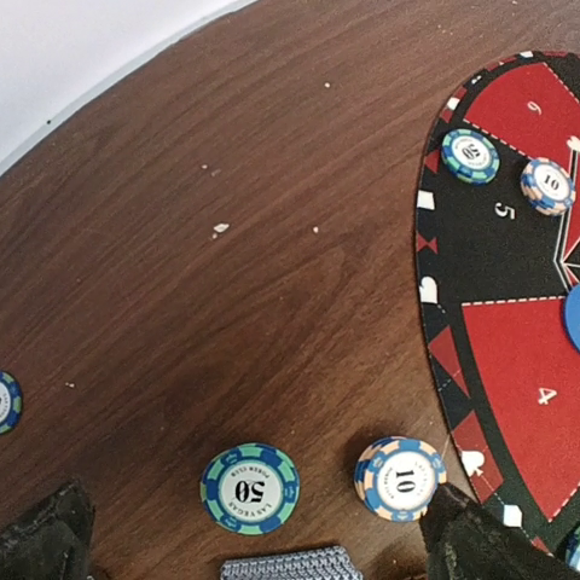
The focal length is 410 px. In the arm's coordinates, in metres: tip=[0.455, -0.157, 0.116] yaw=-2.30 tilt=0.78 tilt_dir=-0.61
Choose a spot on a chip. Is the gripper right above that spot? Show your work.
Chip: pixel (250, 483)
Spot straight below the gripper: (277, 485)
Gap right in the picture ≈ -0.012 m
Gap up in the picture ≈ 0.000 m
Picture right, in the arm's axes = (cos(yaw), sin(yaw)) = (cos(-2.30), sin(-2.30)) = (-0.666, -0.746)
Picture up, in the arm's axes = (-sin(yaw), cos(yaw)) = (0.746, -0.666)
Move = gap right · picture right + gap up · picture up = -0.012 · (-0.666, -0.746) + 0.000 · (0.746, -0.666) = (0.008, 0.009) m
New position = tip + move = (0.455, -0.157) + (0.008, 0.009) = (0.463, -0.148) m
Distance to move = √(0.008² + 0.009²) = 0.012 m
Lined up (within 0.02 m)? 0.012 < 0.02, so yes
